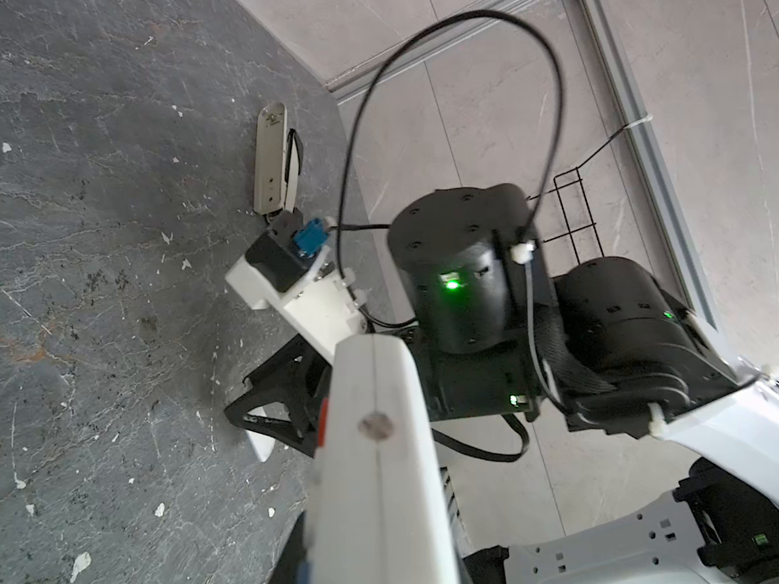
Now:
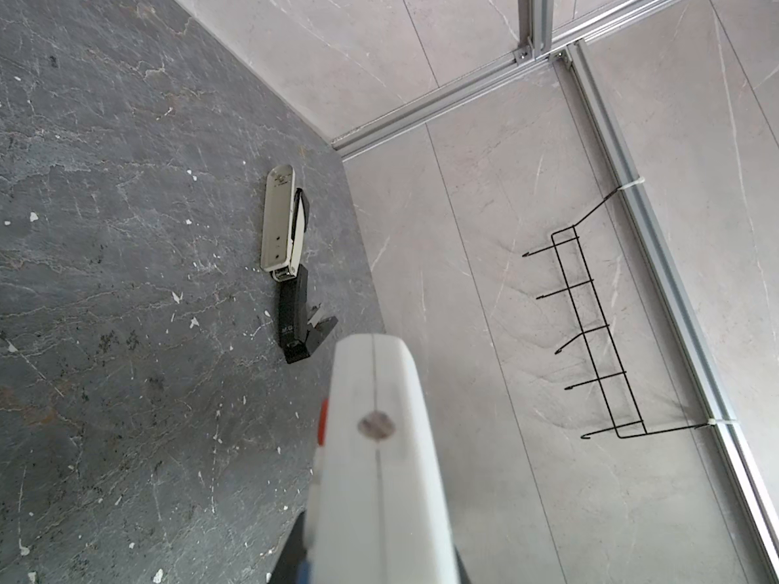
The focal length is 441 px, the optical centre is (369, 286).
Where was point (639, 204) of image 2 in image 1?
[645, 144]
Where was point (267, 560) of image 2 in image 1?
[269, 498]
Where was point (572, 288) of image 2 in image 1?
[573, 233]
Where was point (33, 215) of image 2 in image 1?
[5, 146]
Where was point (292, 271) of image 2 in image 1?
[287, 214]
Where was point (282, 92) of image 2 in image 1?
[272, 26]
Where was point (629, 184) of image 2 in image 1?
[635, 122]
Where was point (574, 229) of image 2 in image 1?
[577, 171]
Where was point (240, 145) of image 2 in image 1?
[229, 81]
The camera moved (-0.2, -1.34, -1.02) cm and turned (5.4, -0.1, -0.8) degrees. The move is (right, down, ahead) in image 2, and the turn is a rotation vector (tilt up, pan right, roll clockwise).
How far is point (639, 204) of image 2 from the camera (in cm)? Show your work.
Match in image 1: (645, 144)
Lens distortion: small, but non-square pixels can throw off triangulation
Depth by eye ~ 73.0 cm
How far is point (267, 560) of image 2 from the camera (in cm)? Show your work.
Match in image 1: (269, 498)
Lens distortion: small, but non-square pixels can throw off triangulation
Depth by eye ~ 36.3 cm
